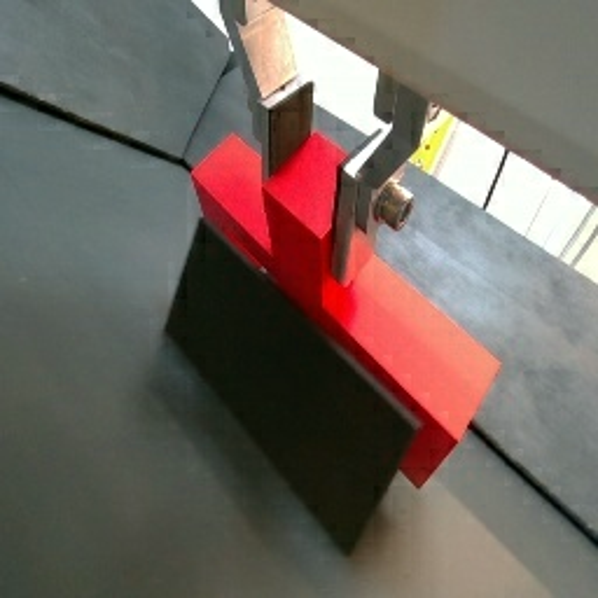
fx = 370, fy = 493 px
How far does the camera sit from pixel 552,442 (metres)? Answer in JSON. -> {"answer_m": 0.312}
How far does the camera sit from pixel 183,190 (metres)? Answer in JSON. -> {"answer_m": 0.416}
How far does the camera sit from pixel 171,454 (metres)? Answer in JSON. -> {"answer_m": 0.131}
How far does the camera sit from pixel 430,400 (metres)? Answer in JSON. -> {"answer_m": 0.133}
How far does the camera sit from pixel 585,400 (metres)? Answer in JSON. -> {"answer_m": 0.325}
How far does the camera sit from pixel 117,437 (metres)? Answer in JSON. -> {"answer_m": 0.123}
